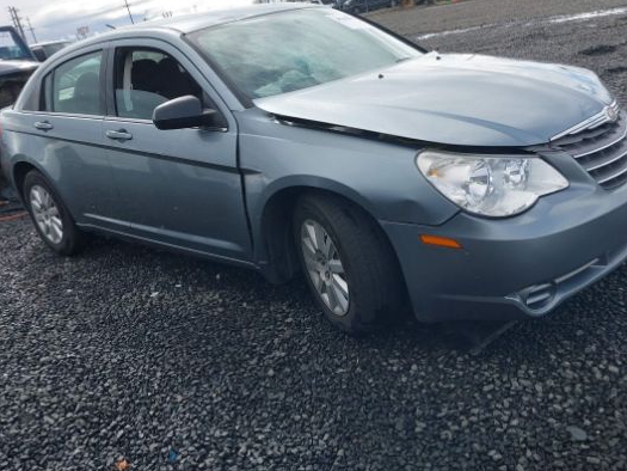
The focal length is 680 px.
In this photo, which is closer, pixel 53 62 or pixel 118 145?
pixel 118 145

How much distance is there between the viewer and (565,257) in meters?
2.76

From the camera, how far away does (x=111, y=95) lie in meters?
4.34

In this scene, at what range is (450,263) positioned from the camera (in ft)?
9.24

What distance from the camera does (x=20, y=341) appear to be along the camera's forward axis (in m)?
4.19

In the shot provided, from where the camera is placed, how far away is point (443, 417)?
2755 millimetres

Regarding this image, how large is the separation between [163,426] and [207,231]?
1162mm

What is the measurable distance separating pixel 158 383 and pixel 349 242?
1239mm

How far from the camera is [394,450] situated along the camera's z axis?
8.67 feet

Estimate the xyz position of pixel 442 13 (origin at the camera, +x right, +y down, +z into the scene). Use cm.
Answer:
(523, -898, 2745)

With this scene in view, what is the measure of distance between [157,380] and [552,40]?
11.0 metres

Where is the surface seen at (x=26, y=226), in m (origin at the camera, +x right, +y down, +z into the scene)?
(-2.87, -0.09, 6.88)

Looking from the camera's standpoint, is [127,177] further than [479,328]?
Yes

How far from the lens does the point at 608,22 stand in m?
13.2

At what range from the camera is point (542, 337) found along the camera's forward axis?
10.2ft

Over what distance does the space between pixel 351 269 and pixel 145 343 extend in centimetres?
144

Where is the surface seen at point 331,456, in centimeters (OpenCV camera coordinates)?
(7, 86, 269)

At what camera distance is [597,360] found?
2880mm

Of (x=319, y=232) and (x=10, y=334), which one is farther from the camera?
(x=10, y=334)

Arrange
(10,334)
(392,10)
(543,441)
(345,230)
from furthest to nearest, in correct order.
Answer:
(392,10) → (10,334) → (345,230) → (543,441)

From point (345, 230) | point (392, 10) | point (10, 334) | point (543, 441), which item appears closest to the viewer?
point (543, 441)

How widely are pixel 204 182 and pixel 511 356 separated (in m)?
1.81

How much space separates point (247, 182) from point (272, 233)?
30 cm
